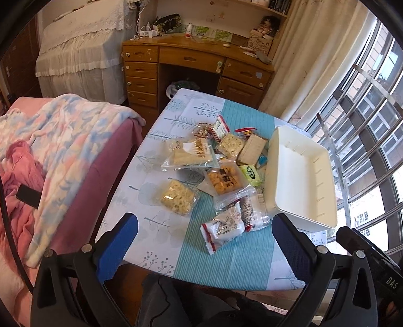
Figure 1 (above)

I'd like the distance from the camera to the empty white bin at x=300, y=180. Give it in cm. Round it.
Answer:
48 centimeters
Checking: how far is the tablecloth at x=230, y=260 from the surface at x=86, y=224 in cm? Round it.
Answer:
63 centimeters
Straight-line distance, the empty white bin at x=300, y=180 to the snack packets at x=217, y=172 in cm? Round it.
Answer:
33 centimeters
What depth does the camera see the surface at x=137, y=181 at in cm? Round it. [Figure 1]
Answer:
39 centimeters
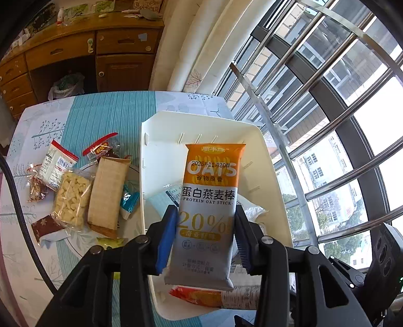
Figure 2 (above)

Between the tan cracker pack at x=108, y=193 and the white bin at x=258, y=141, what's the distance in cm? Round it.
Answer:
31 centimeters
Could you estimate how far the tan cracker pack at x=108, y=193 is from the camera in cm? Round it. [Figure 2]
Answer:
22 centimeters
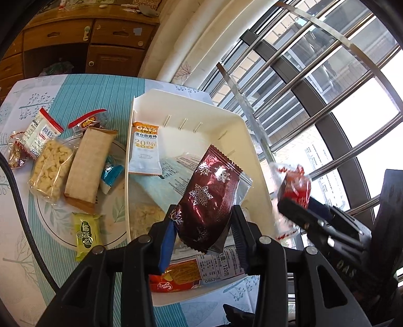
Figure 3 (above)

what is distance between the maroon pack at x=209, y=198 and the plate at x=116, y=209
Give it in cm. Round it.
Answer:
18 centimeters
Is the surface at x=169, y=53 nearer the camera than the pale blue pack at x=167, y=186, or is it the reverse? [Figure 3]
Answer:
The pale blue pack at x=167, y=186
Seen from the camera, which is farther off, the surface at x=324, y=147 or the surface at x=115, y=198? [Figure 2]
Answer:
The surface at x=324, y=147
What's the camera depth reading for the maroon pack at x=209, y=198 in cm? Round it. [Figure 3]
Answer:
11 centimeters
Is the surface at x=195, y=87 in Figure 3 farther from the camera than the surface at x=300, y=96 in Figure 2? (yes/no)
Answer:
Yes
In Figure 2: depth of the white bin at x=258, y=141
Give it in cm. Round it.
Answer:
33 centimeters
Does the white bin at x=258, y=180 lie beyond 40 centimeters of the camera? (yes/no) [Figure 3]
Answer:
No
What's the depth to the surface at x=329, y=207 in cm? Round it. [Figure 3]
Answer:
14 centimeters
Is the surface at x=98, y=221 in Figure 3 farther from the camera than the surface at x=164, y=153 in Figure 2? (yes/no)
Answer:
No
